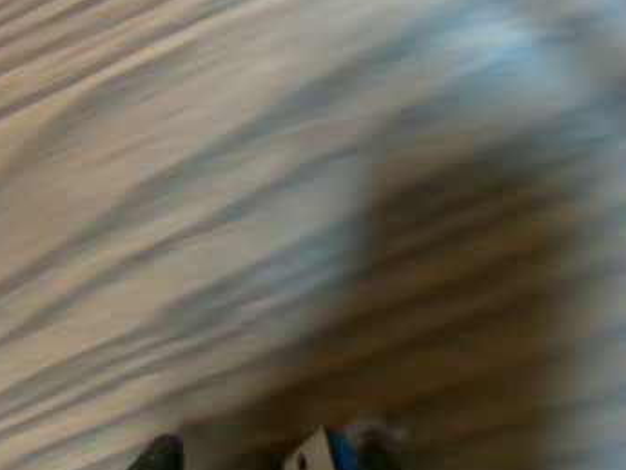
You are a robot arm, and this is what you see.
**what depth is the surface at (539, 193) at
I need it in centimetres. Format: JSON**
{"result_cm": 8.8}

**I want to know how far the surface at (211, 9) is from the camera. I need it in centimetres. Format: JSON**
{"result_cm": 9.7}

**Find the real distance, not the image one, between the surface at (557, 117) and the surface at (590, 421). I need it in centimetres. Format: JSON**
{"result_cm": 4.5}

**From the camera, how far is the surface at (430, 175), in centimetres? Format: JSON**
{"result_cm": 9.1}

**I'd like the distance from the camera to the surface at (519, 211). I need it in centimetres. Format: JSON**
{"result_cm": 8.9}

